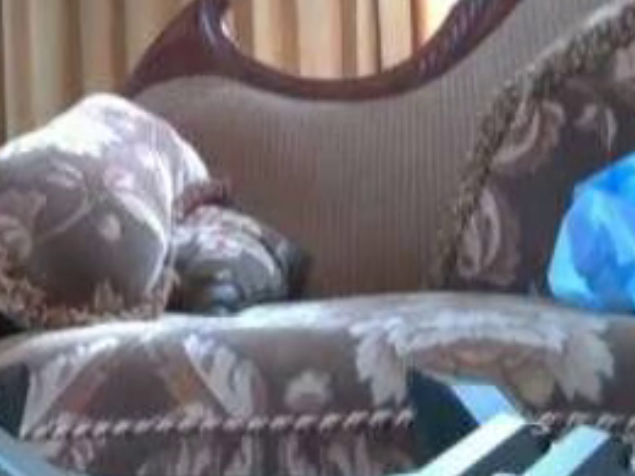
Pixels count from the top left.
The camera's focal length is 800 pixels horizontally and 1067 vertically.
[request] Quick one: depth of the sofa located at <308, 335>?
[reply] approximately 0.89 m
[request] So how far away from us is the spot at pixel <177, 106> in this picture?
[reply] approximately 1.77 m
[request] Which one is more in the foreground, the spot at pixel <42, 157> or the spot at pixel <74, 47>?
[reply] the spot at pixel <42, 157>
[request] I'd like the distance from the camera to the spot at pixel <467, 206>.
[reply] approximately 1.41 m
